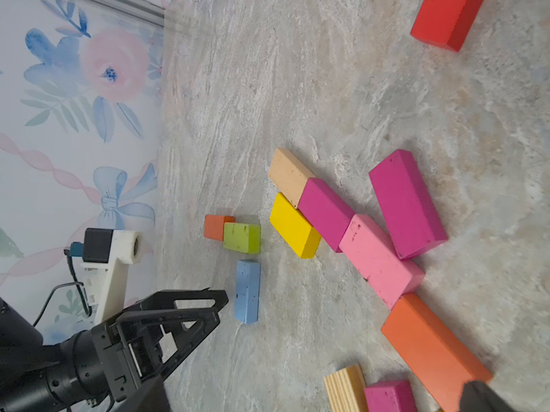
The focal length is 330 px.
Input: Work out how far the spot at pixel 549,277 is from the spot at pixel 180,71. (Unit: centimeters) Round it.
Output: Around 63 centimeters, point to point.
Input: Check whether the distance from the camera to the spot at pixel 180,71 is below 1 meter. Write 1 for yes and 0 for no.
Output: 1
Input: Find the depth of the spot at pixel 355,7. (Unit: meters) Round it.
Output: Roughly 0.27 meters.
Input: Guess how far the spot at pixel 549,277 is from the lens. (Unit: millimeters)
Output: It's roughly 146 millimeters from the lens.
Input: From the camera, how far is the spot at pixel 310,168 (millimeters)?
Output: About 307 millimeters from the camera.
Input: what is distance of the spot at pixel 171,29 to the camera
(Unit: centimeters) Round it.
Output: Its depth is about 70 centimeters.
